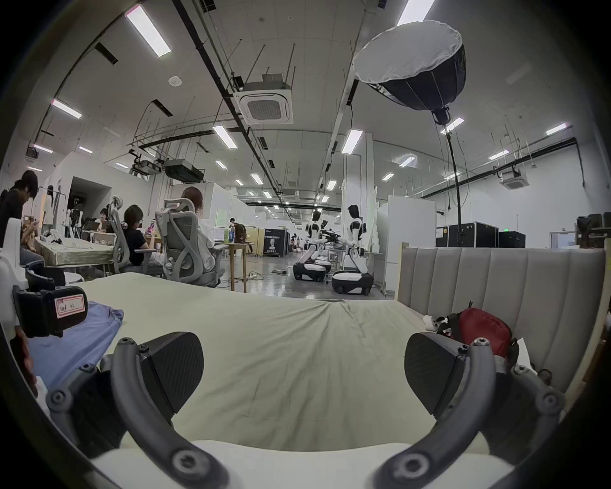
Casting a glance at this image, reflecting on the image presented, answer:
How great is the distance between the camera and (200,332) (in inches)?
19.46

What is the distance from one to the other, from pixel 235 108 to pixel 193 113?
7.721ft

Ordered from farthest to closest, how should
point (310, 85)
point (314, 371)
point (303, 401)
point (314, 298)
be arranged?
point (310, 85) > point (314, 298) > point (314, 371) > point (303, 401)

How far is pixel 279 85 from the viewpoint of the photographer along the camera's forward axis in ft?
7.502

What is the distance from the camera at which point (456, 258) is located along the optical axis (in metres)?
0.589

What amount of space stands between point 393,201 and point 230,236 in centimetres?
268.3

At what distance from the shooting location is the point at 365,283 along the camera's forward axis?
284.3 centimetres

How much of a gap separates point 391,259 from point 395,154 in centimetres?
539.7

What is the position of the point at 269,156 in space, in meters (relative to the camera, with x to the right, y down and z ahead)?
(-1.549, -3.792, 7.112)

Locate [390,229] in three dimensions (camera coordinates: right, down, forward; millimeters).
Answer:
(1484, -266, 2927)

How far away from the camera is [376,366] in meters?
0.404

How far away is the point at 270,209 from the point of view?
781.8cm

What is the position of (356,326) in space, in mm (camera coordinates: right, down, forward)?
(211, 338, 678)

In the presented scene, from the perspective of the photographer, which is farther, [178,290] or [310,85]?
[310,85]

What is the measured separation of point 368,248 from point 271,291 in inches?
78.45

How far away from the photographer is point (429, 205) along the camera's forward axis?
2810mm

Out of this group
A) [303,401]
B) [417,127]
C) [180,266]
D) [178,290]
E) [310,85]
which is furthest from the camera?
[417,127]

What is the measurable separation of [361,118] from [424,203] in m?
3.854

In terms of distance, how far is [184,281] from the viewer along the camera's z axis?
125.6 centimetres

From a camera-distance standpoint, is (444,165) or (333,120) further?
(444,165)

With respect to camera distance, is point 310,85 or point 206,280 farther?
point 310,85

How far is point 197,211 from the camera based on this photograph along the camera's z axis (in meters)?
1.272

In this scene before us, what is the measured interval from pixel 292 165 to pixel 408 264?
7.688m
